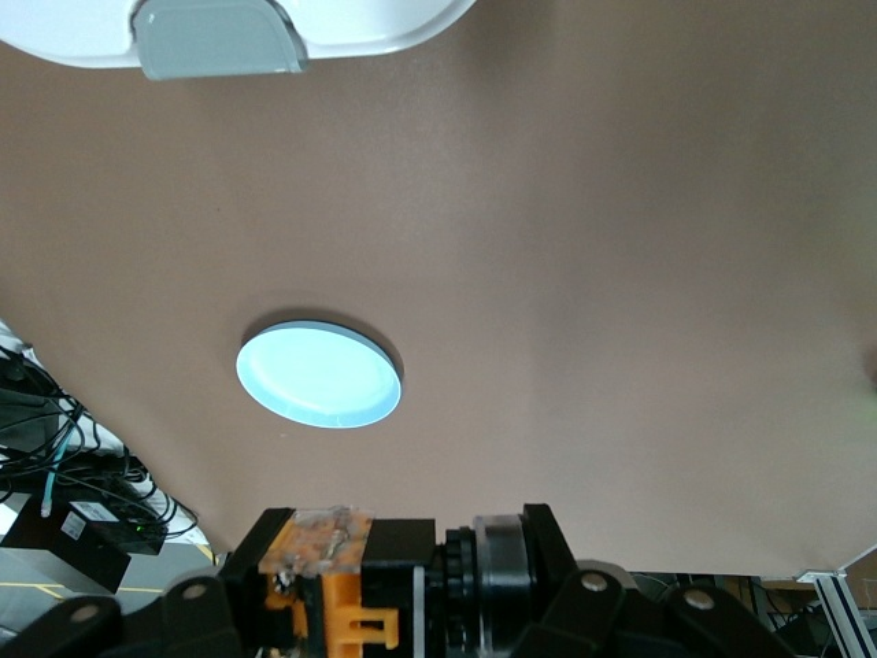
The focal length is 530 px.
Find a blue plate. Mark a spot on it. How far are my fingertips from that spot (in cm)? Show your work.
Where the fingertips would meet: at (406, 524), depth ≈ 16.4 cm
Blue plate: at (318, 374), depth ≈ 61.5 cm
Ahead = object depth - fingertip depth = 61.5 - 16.4 = 45.1 cm
Right of the fingertips ≈ -13.1 cm
Down from the fingertips ≈ -0.9 cm
Total distance = sqrt(ahead^2 + right^2 + down^2) = sqrt(45.1^2 + (-13.1)^2 + (-0.9)^2) = 47.0 cm
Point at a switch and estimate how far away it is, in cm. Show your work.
Location: (336, 577)
Edge pixels: (323, 616), (397, 613)
Span in the image = sqrt((397 - 323)^2 + (616 - 613)^2) = 74 px
Physical span ≈ 1.6 cm
Depth = focal length * physical span / span in the image = 530 * 1.6 / 74 = 11.5 cm
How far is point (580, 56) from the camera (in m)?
0.34
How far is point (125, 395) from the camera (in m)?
0.68
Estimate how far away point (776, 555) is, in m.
0.93
